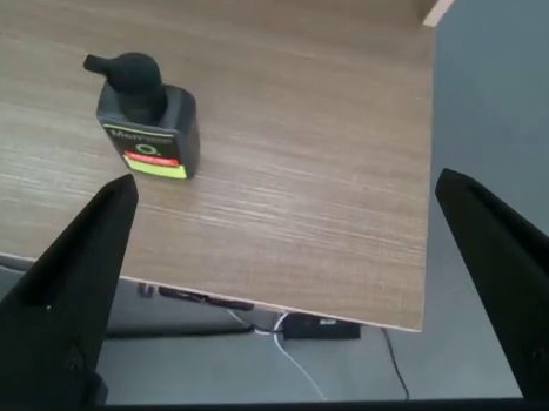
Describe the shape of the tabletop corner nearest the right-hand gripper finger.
It is a sharp, roughly right-angled corner.
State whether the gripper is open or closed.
The gripper is open.
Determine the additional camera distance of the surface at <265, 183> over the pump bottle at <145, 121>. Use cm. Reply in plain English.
How much farther the surface at <265, 183> is than the pump bottle at <145, 121> from the camera: 11 centimeters.
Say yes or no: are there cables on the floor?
Yes, there are.
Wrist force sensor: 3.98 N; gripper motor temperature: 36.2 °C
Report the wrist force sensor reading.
3.98 N
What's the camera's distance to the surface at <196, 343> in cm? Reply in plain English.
Measured from the camera, the surface at <196, 343> is 99 centimeters away.
